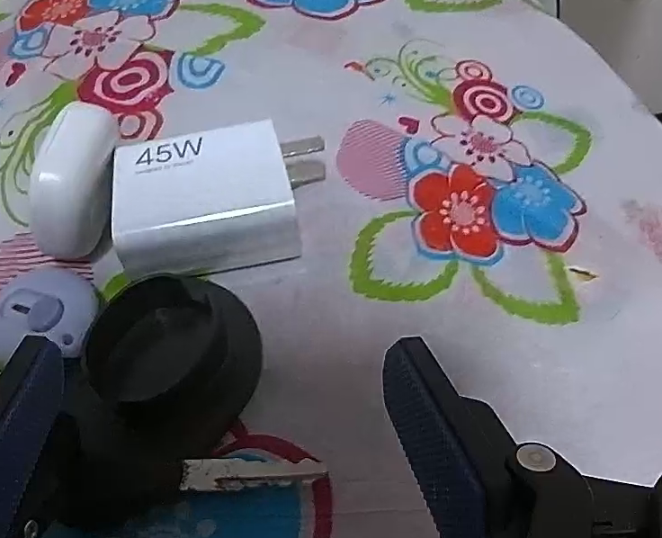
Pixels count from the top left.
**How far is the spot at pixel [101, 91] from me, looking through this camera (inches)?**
Its depth is about 9.4 inches.

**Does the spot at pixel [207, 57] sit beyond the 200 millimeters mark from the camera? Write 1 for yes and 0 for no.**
1

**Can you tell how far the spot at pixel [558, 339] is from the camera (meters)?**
Looks like 0.160 meters.

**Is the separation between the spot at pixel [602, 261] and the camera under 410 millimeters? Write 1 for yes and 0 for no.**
1

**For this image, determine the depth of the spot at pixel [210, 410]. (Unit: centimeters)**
Roughly 14.1 centimeters from the viewpoint.

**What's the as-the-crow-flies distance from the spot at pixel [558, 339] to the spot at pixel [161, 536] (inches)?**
Roughly 4.9 inches.

